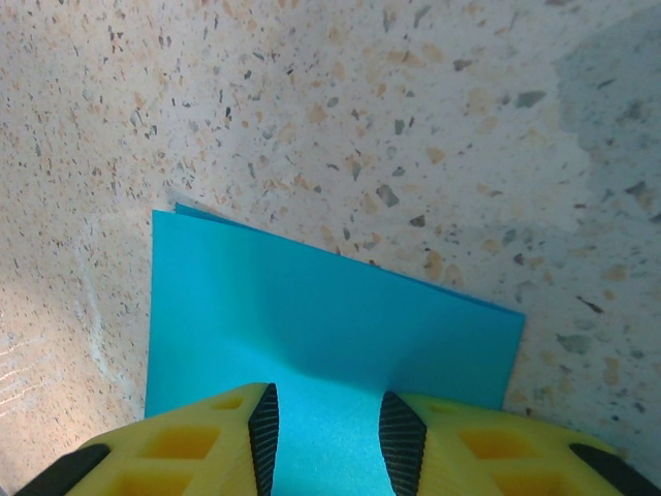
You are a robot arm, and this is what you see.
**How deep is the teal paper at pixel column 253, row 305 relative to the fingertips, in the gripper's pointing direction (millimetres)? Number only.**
21

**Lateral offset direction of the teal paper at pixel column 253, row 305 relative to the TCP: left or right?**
left

